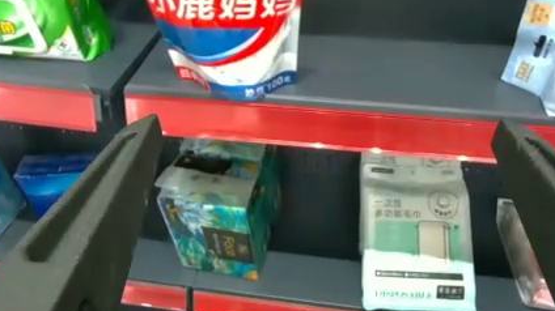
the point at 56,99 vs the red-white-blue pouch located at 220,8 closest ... The red-white-blue pouch located at 220,8
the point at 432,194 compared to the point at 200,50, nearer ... The point at 200,50
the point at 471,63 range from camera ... 46.3 cm
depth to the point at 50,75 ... 47.3 cm
